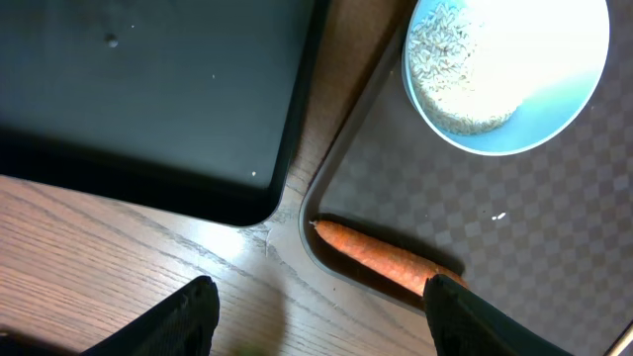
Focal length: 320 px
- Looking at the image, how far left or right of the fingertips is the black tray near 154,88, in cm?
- Looks like 11.2cm left.
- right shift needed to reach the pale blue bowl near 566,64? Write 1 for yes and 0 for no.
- 1
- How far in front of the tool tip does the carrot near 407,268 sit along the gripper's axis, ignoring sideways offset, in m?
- Something like 0.111m.
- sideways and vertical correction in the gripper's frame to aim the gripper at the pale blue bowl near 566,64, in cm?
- Shift 15.7cm right and 4.8cm up.
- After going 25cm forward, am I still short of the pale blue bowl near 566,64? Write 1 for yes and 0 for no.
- 0
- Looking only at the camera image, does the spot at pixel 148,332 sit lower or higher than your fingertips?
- The spot at pixel 148,332 is lower in the camera image.
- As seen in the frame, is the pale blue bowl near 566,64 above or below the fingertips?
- The pale blue bowl near 566,64 appears above the fingertips in the frame.
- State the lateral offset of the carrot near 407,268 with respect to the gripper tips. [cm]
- Around 6.6cm right.
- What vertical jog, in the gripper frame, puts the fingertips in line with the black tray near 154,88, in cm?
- You'd move 3.1cm up.
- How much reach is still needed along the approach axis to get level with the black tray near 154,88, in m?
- Something like 0.152m.
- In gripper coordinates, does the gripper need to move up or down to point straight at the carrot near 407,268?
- The gripper should go down.
